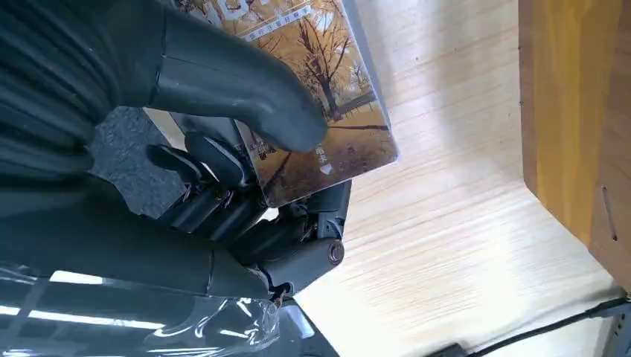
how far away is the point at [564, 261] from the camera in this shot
~28.7 cm
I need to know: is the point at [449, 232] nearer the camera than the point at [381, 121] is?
no
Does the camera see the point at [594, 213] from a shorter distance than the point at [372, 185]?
yes
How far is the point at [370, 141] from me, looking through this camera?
~12.3 cm
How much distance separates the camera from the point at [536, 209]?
~24.1 cm
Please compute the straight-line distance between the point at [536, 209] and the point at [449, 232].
~6.7 cm
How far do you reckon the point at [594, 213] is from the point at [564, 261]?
~16.5 cm
